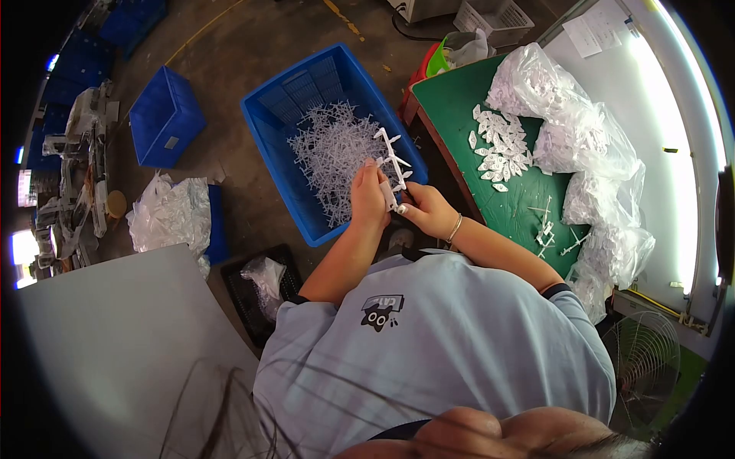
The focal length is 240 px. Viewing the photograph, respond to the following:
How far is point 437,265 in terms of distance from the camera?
0.984 feet

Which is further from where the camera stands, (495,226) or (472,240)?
(495,226)

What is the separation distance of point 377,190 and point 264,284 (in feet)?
3.48

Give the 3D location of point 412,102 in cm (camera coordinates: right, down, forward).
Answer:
(12.3, -40.1, 69.1)

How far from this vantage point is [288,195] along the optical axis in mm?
941

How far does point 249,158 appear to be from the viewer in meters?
1.41

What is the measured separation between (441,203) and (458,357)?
24.9 cm

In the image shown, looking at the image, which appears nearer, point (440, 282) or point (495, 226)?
point (440, 282)

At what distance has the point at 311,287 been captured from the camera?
0.40 m

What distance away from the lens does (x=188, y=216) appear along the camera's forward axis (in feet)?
3.41

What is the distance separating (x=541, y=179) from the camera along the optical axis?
2.090 feet

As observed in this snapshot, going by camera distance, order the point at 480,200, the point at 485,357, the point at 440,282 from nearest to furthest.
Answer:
the point at 485,357 < the point at 440,282 < the point at 480,200

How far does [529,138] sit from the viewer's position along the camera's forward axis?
0.60 m

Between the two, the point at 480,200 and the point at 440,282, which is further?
the point at 480,200

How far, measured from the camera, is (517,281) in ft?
0.82

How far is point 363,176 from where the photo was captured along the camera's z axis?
0.38m

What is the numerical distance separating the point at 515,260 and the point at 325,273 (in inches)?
12.48

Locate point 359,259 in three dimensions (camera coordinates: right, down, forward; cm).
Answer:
(-2.6, 5.6, 38.0)

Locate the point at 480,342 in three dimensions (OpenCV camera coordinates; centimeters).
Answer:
(10.6, 11.8, 19.7)

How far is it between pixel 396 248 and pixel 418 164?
0.59 meters

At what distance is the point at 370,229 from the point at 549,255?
70.7 cm

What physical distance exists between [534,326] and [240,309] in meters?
1.46

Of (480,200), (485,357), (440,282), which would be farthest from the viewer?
(480,200)
